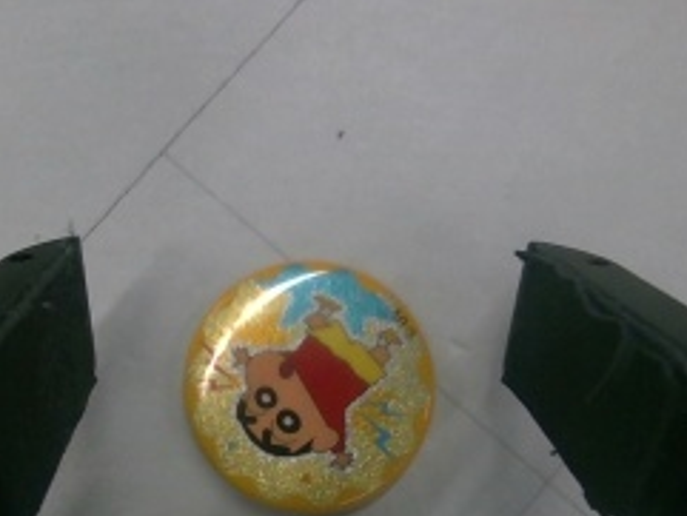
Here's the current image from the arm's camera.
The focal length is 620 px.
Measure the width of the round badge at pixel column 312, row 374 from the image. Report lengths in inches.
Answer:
1.7
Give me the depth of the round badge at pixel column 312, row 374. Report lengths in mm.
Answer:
106
